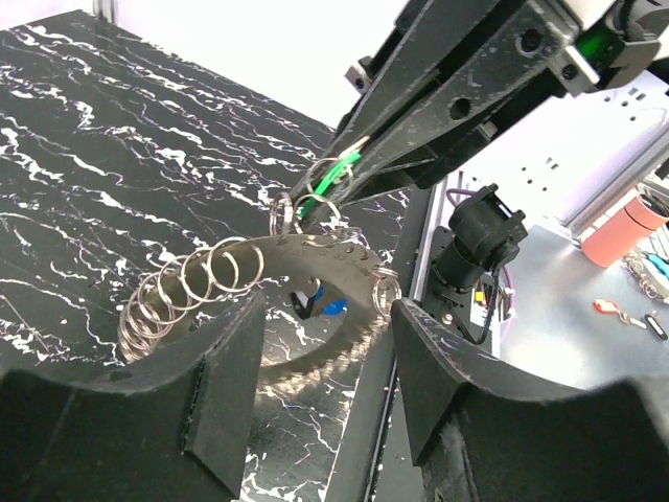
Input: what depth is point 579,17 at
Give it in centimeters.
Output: 14.9 centimeters
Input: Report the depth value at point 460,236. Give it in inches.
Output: 20.5 inches
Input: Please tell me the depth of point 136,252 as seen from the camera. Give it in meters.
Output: 0.456 meters
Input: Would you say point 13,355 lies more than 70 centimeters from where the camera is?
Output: no
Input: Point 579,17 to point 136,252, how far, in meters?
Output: 0.448 meters
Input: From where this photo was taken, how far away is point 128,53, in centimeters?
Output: 70.7 centimeters
